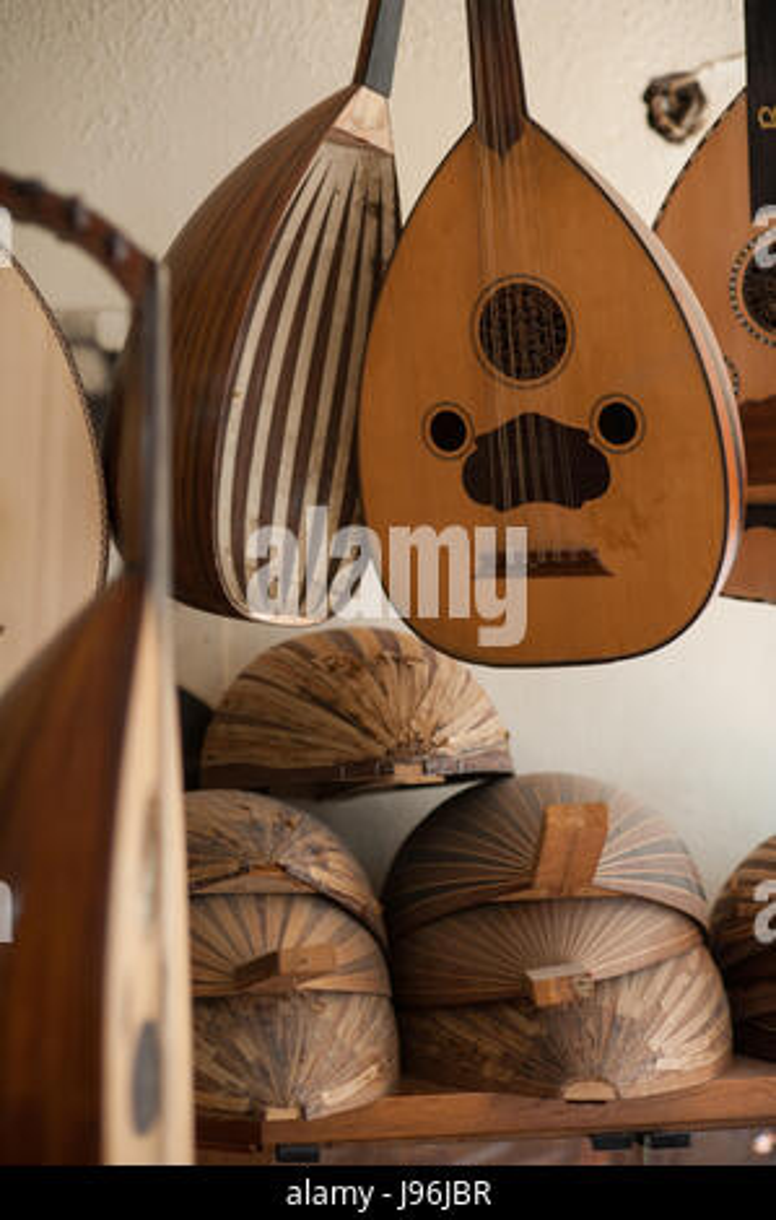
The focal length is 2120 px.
How far from the camera would you say the oud sound hole rosette at [522, 330] is? Report lengths in cm.
=> 215
Where along the depth axis is the ribbed wooden bowl at [582, 1039], counting from the camera? Report lengths in cm.
=> 224
Please verify whether the lens is less than 470 centimetres from the spot at pixel [702, 172].
=> yes
What's the z-distance of the spot at pixel [520, 600] from the camera? Report lengths in cm.
=> 210
